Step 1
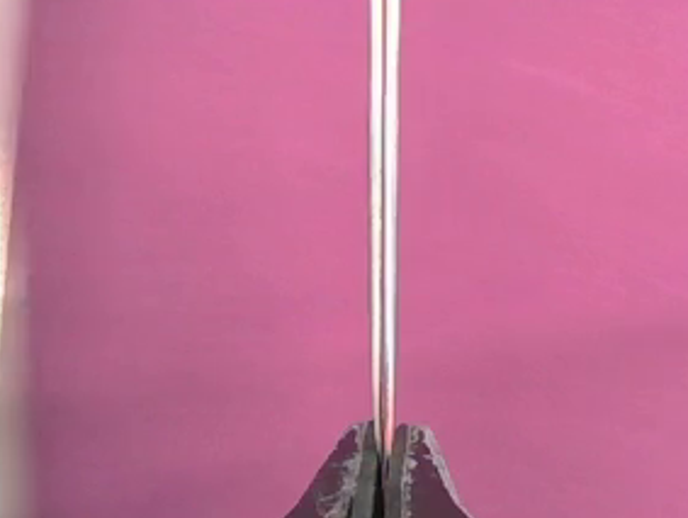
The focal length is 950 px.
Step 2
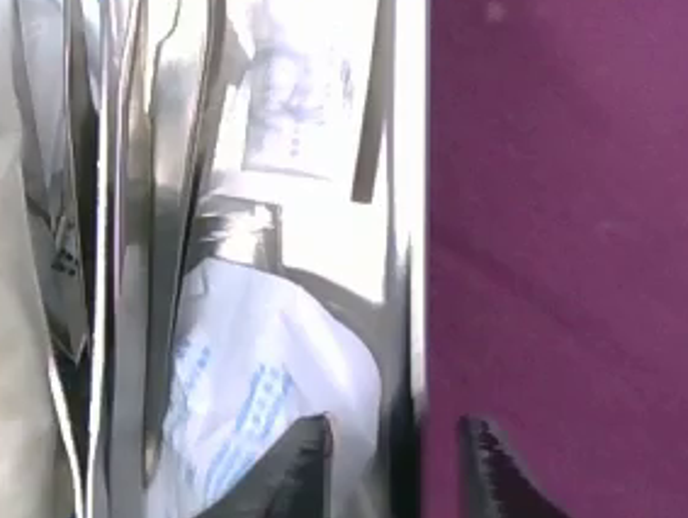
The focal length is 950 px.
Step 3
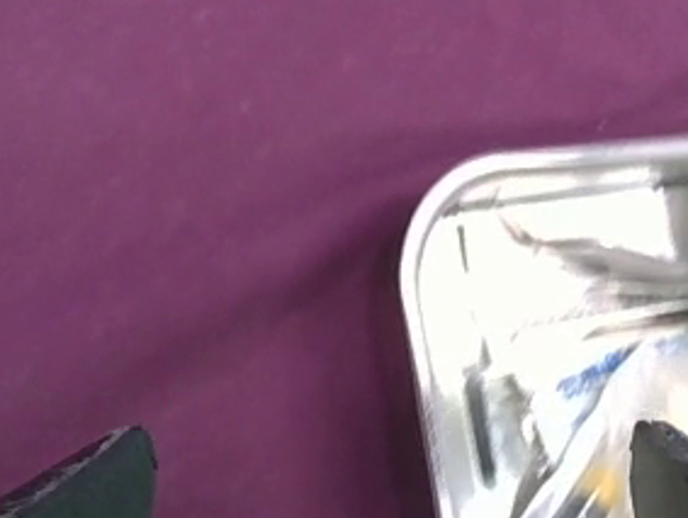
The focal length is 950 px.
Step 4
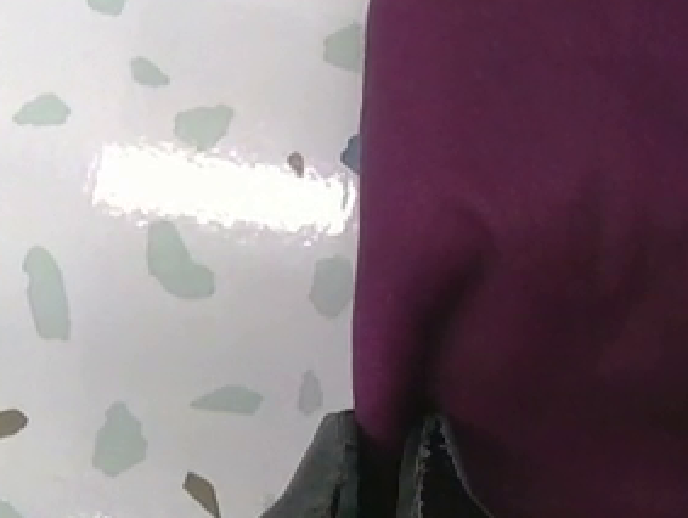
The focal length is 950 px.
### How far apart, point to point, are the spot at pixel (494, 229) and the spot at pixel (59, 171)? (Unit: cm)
8.9 centimetres

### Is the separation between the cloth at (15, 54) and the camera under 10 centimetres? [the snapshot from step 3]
no

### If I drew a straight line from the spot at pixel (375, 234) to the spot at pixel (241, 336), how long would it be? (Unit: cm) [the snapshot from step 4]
3.4 centimetres

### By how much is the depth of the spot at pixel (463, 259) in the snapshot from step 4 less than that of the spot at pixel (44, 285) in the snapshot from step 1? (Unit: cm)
3.6 centimetres

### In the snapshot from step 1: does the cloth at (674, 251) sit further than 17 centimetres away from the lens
yes

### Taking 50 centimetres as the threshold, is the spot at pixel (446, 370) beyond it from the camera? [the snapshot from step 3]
no

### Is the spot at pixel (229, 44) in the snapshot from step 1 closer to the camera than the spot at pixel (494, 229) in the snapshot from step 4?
no

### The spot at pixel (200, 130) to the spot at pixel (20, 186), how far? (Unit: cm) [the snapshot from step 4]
3.8 centimetres

